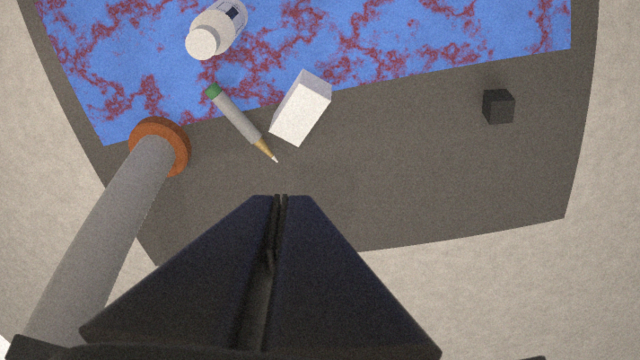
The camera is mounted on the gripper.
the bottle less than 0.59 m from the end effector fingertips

yes

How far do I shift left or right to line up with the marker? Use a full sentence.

The side offset from the fingertips to the marker works out to 0.095 m to the left.

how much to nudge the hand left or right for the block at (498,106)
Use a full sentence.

The left/right gap between the gripper fingers and the block at (498,106) measures 0.214 m to the right.

